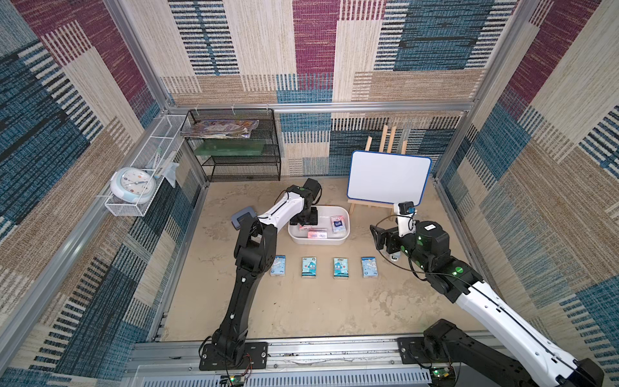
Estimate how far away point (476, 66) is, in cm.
86.9
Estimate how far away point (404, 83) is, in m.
0.908
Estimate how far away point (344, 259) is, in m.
0.926
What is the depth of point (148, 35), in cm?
76.8
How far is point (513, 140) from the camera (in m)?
0.799
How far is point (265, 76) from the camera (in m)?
0.876
